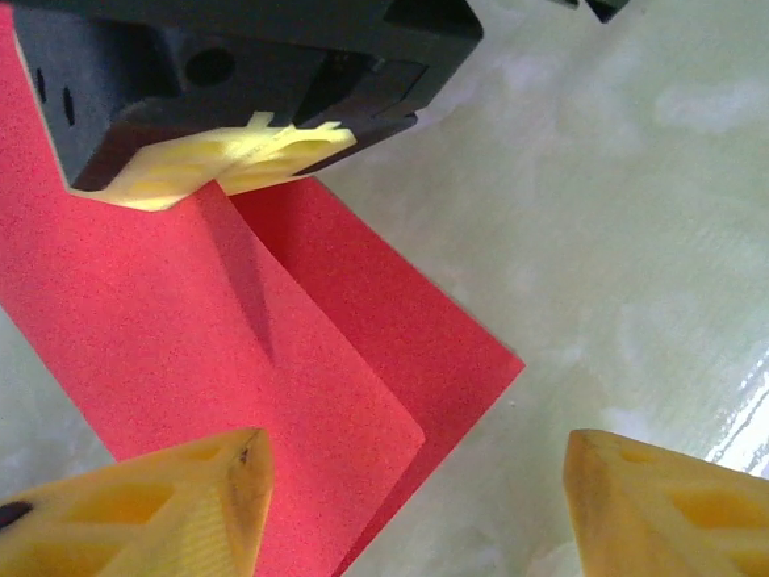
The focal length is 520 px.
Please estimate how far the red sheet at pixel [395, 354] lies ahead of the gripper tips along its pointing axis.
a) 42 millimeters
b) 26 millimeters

a

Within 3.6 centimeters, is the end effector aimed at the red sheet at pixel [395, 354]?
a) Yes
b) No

a

